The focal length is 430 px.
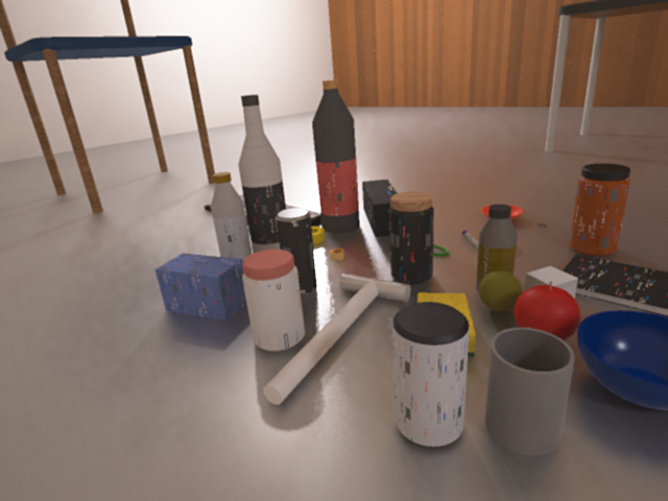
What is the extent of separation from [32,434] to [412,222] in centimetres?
53.4

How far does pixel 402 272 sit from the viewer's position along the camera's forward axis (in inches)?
26.86

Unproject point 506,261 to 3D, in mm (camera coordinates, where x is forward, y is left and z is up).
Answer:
(612, -249, -16)

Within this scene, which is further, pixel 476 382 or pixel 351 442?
pixel 476 382

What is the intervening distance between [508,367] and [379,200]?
568mm

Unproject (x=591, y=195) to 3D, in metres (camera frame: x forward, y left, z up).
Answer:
(0.698, -0.422, 0.090)

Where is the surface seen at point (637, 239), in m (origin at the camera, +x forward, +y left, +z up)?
(0.782, -0.558, 0.020)

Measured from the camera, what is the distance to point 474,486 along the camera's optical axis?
357mm

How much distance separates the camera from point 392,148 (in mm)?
1815

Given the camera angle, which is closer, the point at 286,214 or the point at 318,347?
the point at 318,347

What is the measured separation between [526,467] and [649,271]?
444mm

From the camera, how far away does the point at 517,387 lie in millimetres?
359

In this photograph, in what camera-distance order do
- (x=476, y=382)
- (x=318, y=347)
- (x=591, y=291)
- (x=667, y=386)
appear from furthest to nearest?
(x=591, y=291) > (x=318, y=347) > (x=476, y=382) > (x=667, y=386)

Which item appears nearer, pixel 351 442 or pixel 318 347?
pixel 351 442

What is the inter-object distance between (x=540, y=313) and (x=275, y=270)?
315 millimetres

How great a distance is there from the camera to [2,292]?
78.4cm

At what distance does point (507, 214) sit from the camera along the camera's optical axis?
1.958ft

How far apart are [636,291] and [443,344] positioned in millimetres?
418

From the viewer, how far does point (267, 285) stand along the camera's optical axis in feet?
1.668

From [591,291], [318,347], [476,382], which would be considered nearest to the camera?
[476,382]

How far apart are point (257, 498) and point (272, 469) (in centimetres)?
3.0

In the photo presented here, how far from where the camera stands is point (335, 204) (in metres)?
0.907

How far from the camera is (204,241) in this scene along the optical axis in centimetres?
95.0
